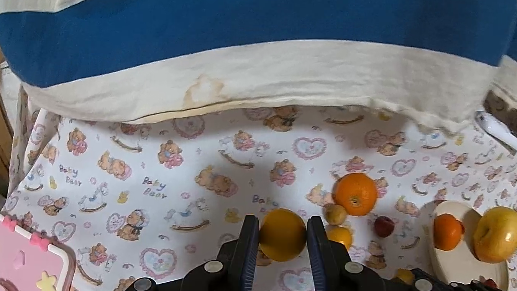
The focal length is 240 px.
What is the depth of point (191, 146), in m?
0.24
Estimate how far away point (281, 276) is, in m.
0.20
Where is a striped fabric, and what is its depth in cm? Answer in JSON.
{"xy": [152, 12], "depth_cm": 11.2}
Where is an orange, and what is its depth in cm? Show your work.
Location: (354, 190)
Edge pixels: (343, 207), (370, 178)
Size in the image = √((370 - 343)² + (207 - 178)²) = 40 px
Actual size ≈ 4.5 cm
Depth = focal length × actual size / size in the image = 240 × 4.5 / 40 = 27.0 cm
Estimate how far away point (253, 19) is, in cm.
12.2
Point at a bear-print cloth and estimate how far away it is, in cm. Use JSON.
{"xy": [139, 200], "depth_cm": 22.2}
